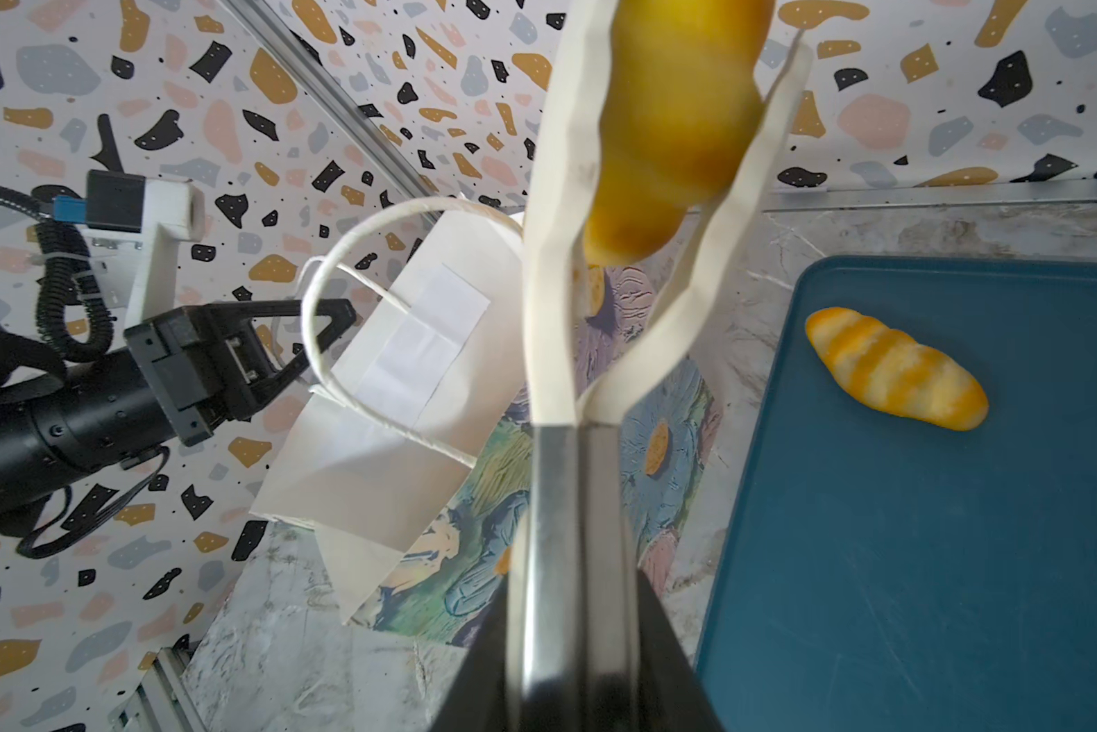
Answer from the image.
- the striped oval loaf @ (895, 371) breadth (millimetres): 55
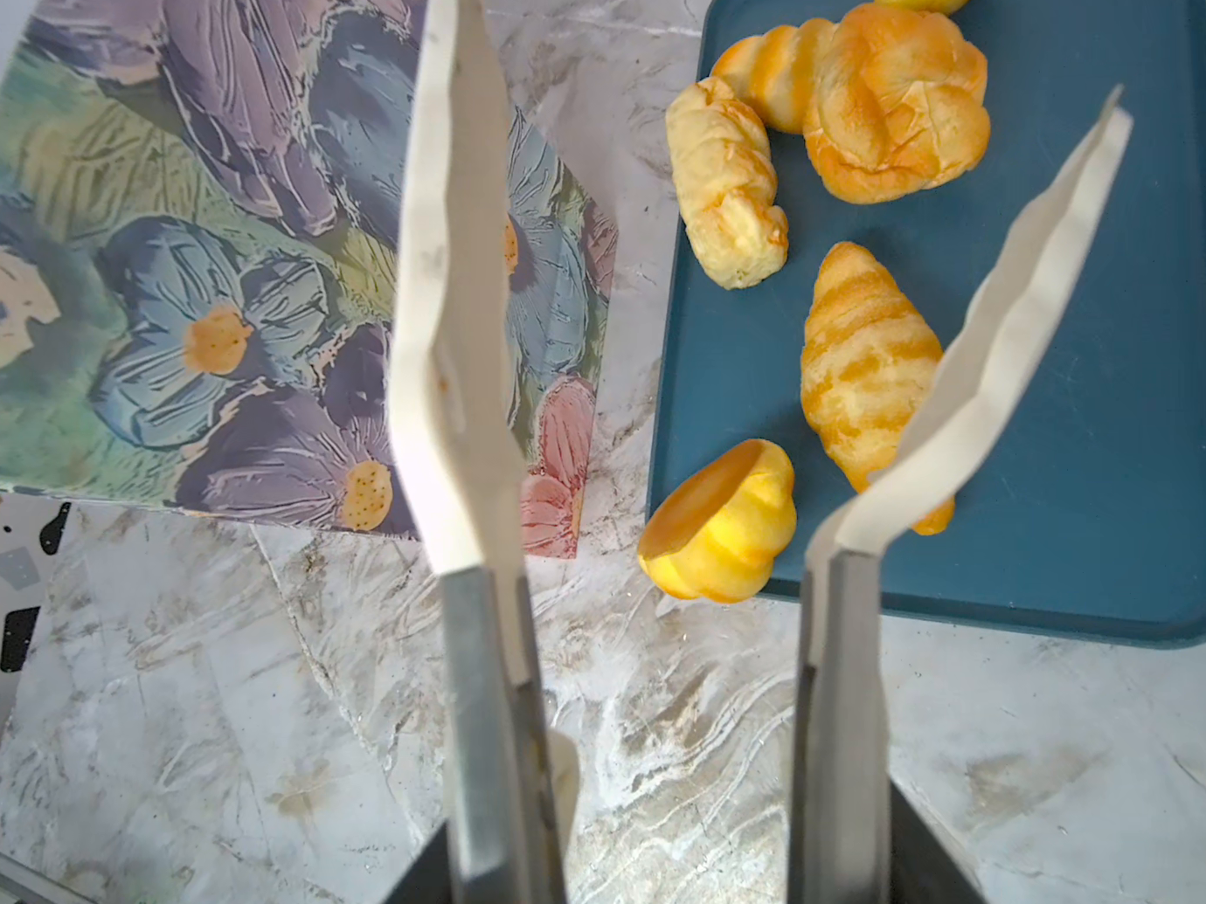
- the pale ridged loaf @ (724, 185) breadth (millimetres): 53
